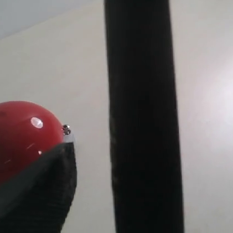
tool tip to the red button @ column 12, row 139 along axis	95 mm
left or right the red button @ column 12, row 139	left
